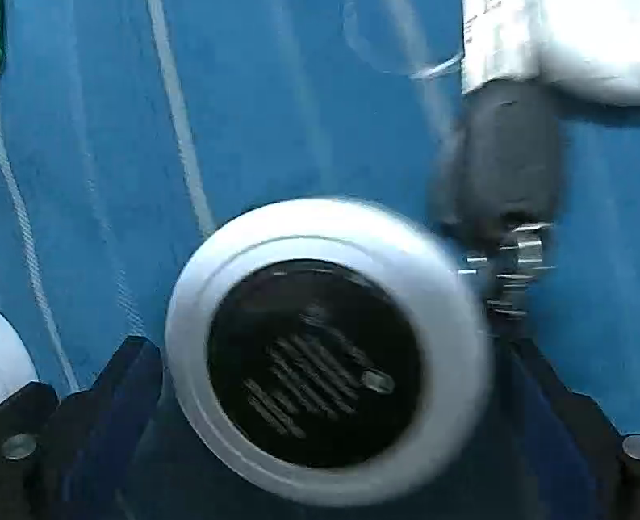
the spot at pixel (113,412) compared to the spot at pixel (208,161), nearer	the spot at pixel (113,412)
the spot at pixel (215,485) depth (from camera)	5.7 inches
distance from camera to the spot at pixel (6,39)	5.5 inches
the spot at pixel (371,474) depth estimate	4.3 inches
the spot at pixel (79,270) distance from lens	5.7 inches
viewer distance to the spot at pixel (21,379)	5.7 inches
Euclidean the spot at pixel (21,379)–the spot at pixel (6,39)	4.7 inches
